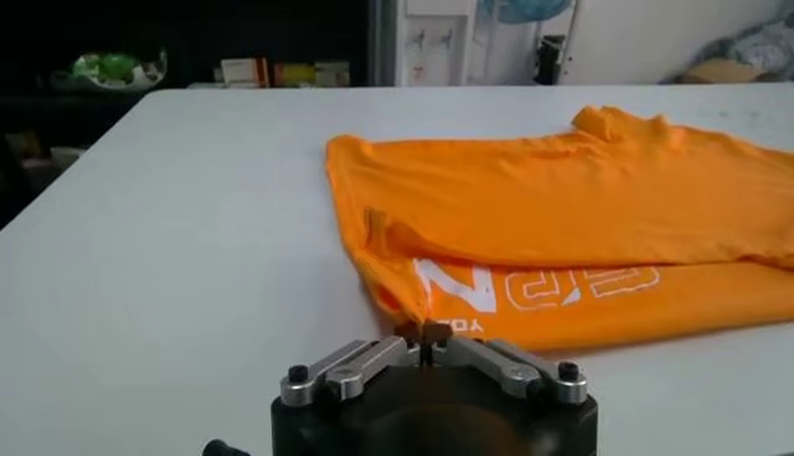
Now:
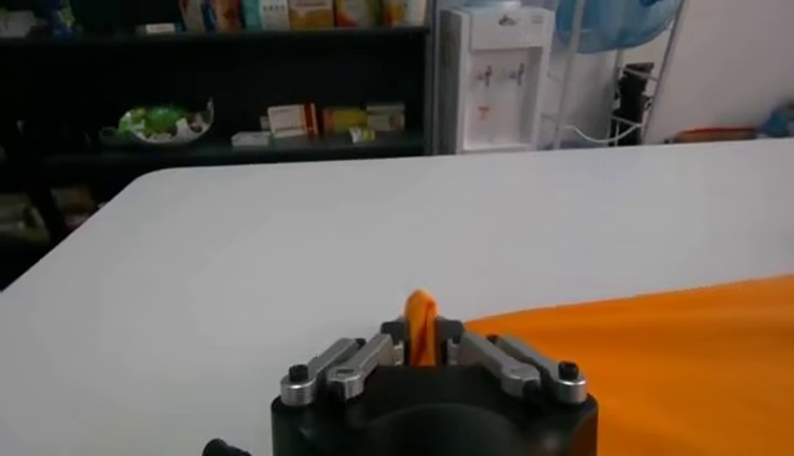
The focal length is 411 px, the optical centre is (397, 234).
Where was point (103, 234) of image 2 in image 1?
[128, 127]
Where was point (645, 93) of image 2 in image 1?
[557, 62]
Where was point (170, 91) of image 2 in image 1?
[122, 39]
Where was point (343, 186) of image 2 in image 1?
[289, 105]
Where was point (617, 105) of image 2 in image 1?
[536, 73]
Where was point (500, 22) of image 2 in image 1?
out of view
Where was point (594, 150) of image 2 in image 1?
[463, 89]
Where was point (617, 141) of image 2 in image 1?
hidden
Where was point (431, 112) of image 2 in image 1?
[373, 70]
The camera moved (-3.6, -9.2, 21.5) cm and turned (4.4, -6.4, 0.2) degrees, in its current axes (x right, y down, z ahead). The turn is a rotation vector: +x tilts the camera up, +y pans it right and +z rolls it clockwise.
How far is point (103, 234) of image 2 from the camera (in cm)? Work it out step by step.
In image 1: (128, 127)
Lens distortion: small
With the camera's turn undone = (128, 127) rotated by (-4.4, 6.4, -0.2) degrees = (193, 166)
Disparity in x = 193 - 103 = 90 px
Pixels from centre = 193 - 397 = -204 px
Depth = (focal length * move right - pixels from centre * move ahead) / disparity = (411 * (-3.6) - (-204) * 21.5) / 90 = (-1479.6 - (-4386)) / 90 = 2906.4 / 90 = 32.3 cm
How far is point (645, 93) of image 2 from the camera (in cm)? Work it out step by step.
In image 1: (557, 62)
Lens distortion: small
With the camera's turn undone = (557, 62) rotated by (-4.4, 6.4, -0.2) degrees = (606, 90)
Disparity in x = 606 - 645 = -39 px
Pixels from centre = 606 - 397 = 209 px
Depth = (focal length * move right - pixels from centre * move ahead) / disparity = (411 * (-3.6) - 209 * 21.5) / (-39) = (-1479.6 - 4493.5) / (-39) = -5973.1 / (-39) = 153.2 cm
